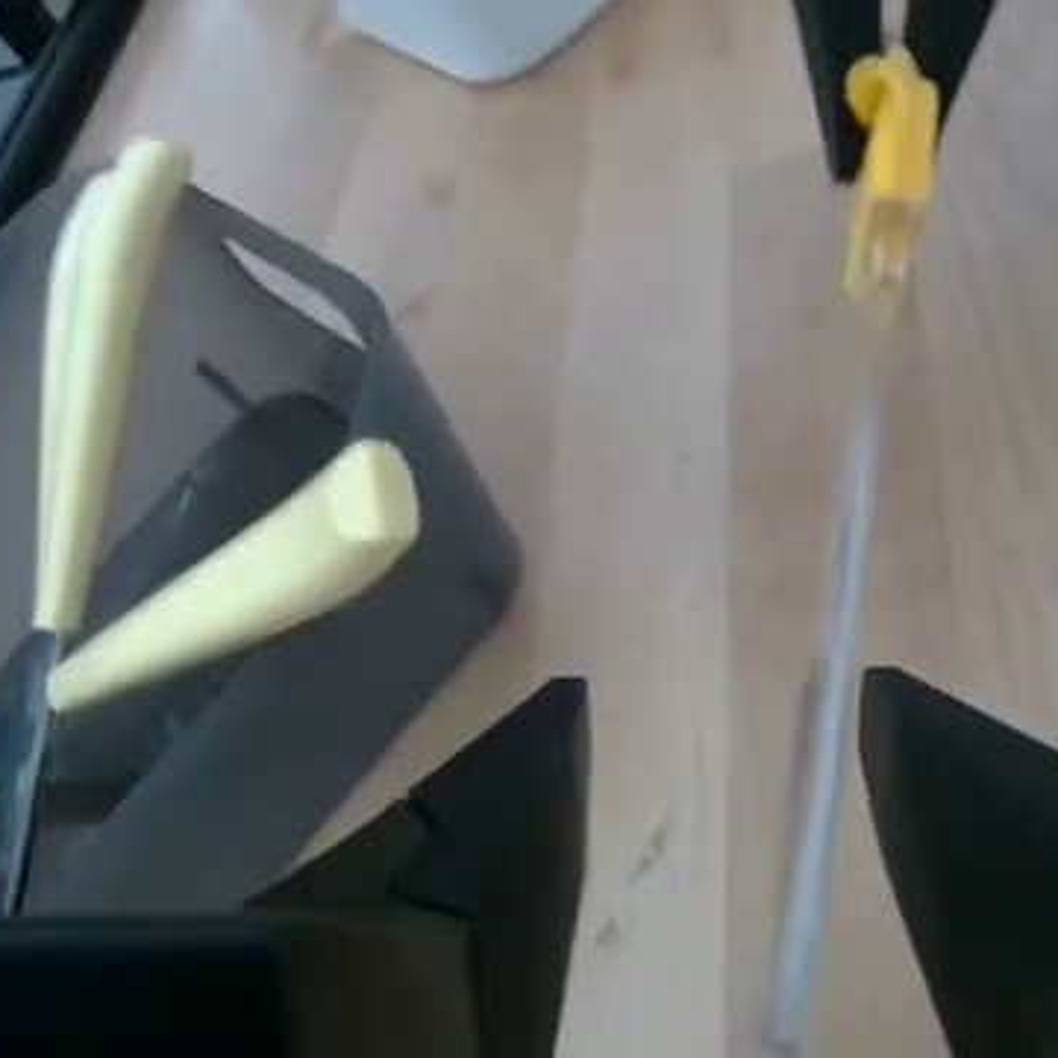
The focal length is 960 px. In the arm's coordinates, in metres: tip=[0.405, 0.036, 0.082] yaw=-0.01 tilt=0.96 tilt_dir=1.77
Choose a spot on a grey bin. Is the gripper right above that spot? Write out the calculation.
Grey bin: pixel (204, 768)
Spot straight below the gripper: (818, 879)
Error right in the picture ≈ -0.104 m
Error up in the picture ≈ 0.016 m
Picture right, in the arm's axes = (cos(yaw), sin(yaw)) = (cos(-0.01), sin(-0.01)) = (1.000, -0.010)
Picture up, in the arm's axes = (-sin(yaw), cos(yaw)) = (0.010, 1.000)
Move = error right * picture right + error up * picture up = -0.104 * (1.000, -0.010) + 0.016 * (0.010, 1.000) = (-0.104, 0.017) m
New position = tip + move = (0.405, 0.036) + (-0.104, 0.017) = (0.301, 0.053) m
Distance to move = sqrt((-0.104)^2 + 0.017^2) = 0.105 m
Lined up (within 0.02 m)? 0.105 >= 0.02, so no
